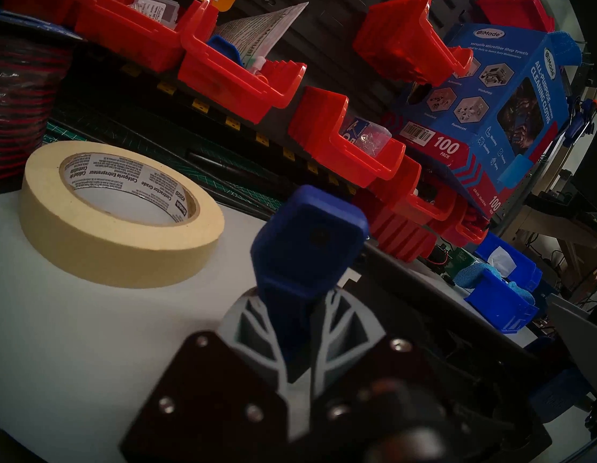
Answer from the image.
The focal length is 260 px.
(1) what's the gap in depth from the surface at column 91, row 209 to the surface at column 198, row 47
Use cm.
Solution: 7.7
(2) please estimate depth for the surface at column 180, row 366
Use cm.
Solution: 6.9
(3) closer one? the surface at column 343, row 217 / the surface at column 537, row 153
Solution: surface at column 343, row 217
